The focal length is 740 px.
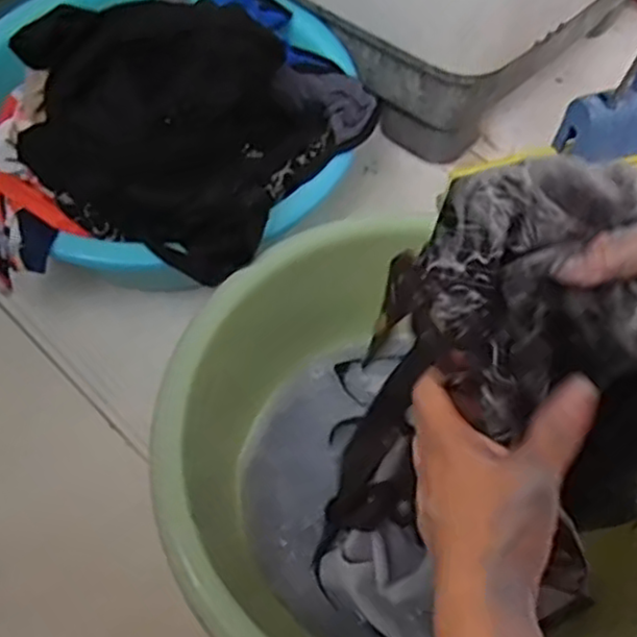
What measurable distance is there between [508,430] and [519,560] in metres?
0.07

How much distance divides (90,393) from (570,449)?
0.46 metres

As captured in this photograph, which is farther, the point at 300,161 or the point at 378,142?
the point at 378,142

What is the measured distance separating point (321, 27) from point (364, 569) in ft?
1.71

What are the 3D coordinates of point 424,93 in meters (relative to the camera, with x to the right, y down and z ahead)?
(0.107, -0.226, 0.743)

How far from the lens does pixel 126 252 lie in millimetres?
603

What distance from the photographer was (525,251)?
355 mm

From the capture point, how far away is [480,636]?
0.31m

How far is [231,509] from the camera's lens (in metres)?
0.60

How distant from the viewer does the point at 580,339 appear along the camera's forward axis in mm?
392

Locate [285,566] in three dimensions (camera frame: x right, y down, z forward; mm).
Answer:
(-27, 197, 587)

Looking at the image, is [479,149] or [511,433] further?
[479,149]

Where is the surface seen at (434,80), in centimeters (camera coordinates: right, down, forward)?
(11.3, -23.3, 72.4)

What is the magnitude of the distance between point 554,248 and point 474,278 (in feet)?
0.13

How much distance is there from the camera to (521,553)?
330mm

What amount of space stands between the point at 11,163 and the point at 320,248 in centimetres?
27.8

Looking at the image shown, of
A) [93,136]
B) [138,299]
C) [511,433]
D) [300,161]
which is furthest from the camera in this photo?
[138,299]

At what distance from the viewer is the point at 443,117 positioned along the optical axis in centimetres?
75.7

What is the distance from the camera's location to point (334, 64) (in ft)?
2.34

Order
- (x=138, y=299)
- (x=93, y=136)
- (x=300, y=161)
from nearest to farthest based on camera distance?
(x=93, y=136) → (x=300, y=161) → (x=138, y=299)

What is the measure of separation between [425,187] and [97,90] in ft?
1.30

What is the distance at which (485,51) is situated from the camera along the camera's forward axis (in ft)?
2.25

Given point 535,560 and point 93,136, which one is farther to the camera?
point 93,136
